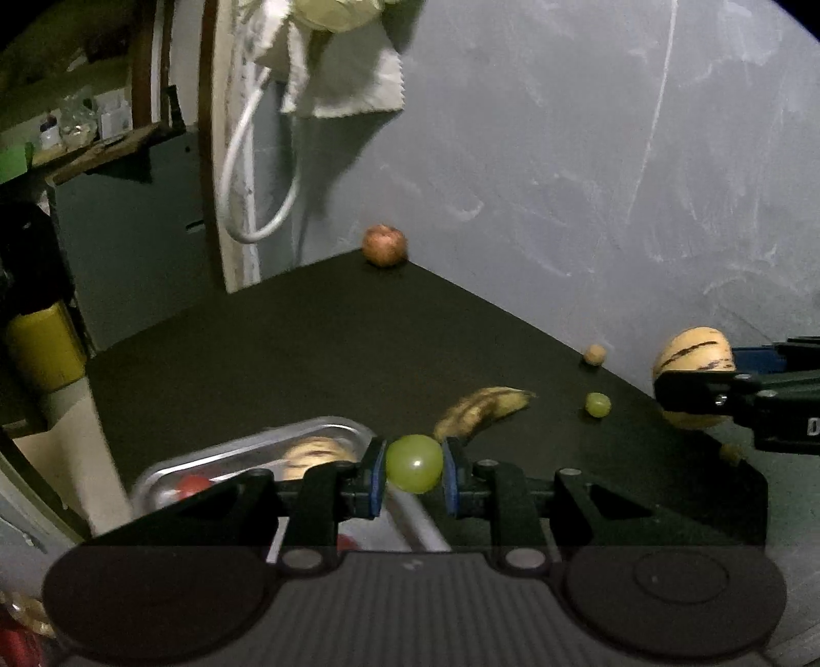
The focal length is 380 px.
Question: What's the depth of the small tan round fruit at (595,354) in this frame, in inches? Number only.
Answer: 16

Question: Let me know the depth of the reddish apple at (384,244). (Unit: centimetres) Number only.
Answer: 52

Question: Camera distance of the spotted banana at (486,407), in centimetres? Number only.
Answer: 32

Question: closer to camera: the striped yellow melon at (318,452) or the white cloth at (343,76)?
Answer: striped yellow melon

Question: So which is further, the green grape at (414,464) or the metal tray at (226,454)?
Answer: metal tray

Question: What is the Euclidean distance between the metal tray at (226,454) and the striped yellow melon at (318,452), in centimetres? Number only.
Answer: 9

